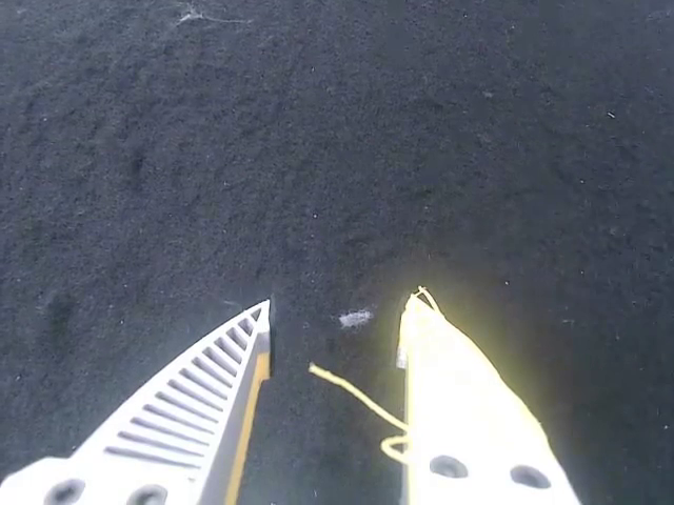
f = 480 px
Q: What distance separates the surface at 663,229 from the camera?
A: 8.8 inches
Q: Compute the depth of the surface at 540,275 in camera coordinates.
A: 8.2 inches
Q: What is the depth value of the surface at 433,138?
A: 9.4 inches
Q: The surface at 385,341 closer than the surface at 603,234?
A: yes
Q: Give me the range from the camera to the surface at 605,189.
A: 9.1 inches
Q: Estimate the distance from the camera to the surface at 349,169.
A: 8.9 inches
